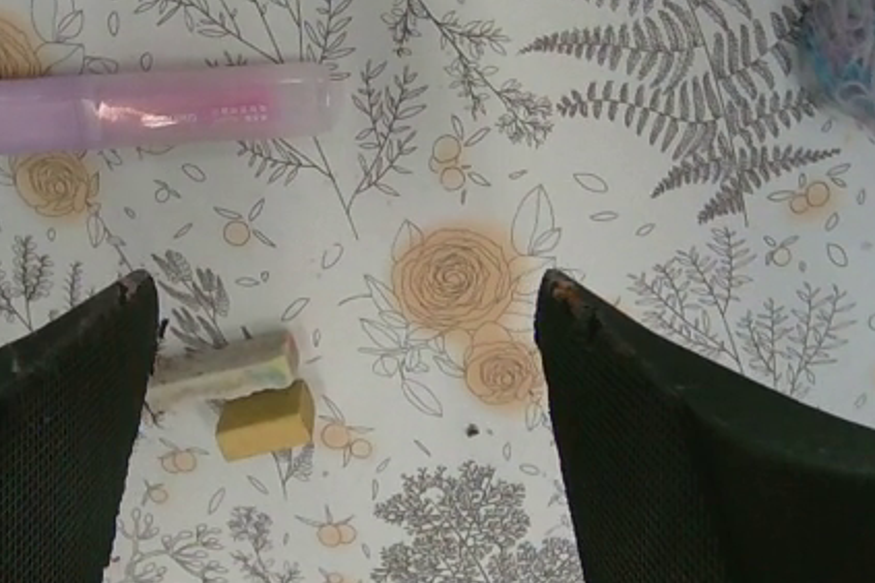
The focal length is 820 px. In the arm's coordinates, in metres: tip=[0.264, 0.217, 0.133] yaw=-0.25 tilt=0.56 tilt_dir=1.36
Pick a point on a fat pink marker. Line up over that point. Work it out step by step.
Fat pink marker: pixel (276, 100)
Going straight down, the gripper lands at: (360, 124)
Offset right in the image ~ -0.026 m
Offset up in the image ~ 0.011 m
Image right, in the arm's axes = (cos(yaw), sin(yaw)) = (cos(-0.25), sin(-0.25)) = (0.969, -0.247)
Image up, in the arm's axes = (-sin(yaw), cos(yaw)) = (0.247, 0.969)
Move = offset right * image right + offset up * image up = -0.026 * (0.969, -0.247) + 0.011 * (0.247, 0.969) = (-0.022, 0.017) m
Target = tip + move = (0.264, 0.217) + (-0.022, 0.017) = (0.242, 0.234) m
Distance to move = sqrt((-0.022)**2 + 0.017**2) = 0.028 m
Lined up before moving (within 0.02 m)? 0.028 >= 0.02, so no
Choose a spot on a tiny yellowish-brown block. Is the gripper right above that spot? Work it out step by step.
Tiny yellowish-brown block: pixel (272, 420)
Going straight down, the gripper lands at: (360, 124)
Offset right in the image ~ -0.030 m
Offset up in the image ~ -0.102 m
Image right, in the arm's axes = (cos(yaw), sin(yaw)) = (cos(-0.25), sin(-0.25)) = (0.969, -0.247)
Image up, in the arm's axes = (-sin(yaw), cos(yaw)) = (0.247, 0.969)
Move = offset right * image right + offset up * image up = -0.030 * (0.969, -0.247) + (-0.102) * (0.247, 0.969) = (-0.054, -0.091) m
Target = tip + move = (0.264, 0.217) + (-0.054, -0.091) = (0.210, 0.126) m
Distance to move = sqrt((-0.054)**2 + (-0.091)**2) = 0.106 m
Lined up (within 0.02 m)? 0.106 >= 0.02, so no
